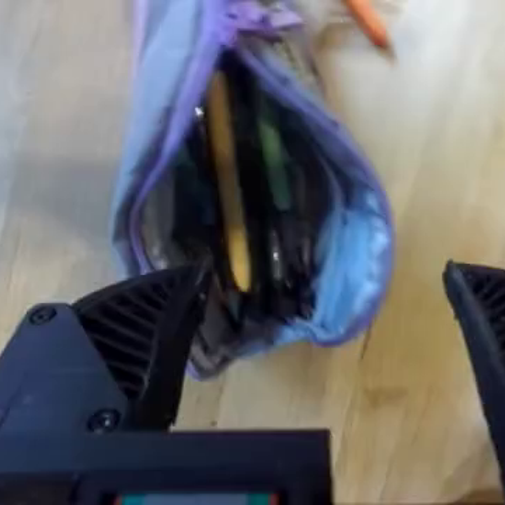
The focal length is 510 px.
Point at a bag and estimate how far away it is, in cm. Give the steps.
Location: (188, 35)
Opposite edges: (114, 203), (354, 143)
Apparent span = sqrt((354 - 114)^2 + (203 - 143)^2) = 247 px
Real span: about 10.8 cm
Distance from the camera = focal length * real span / apparent span = 510 * 10.8 / 247 = 22.3 cm
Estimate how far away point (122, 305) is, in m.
0.154
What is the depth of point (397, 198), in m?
0.346
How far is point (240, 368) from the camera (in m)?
0.328
